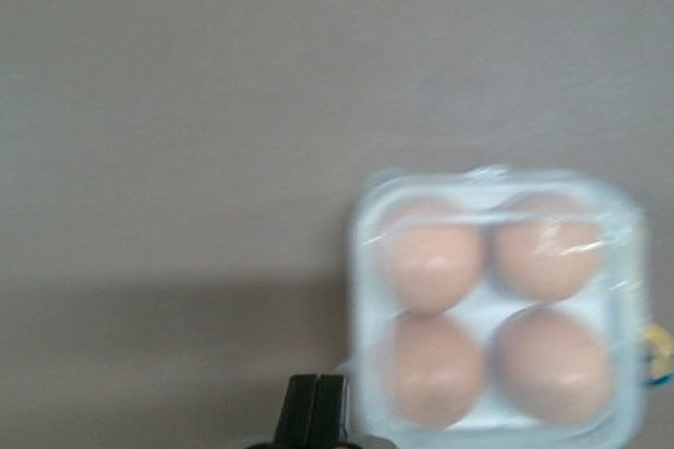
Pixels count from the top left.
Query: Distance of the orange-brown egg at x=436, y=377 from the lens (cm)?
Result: 20.5 cm.
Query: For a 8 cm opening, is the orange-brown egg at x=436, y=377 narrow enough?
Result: Yes.
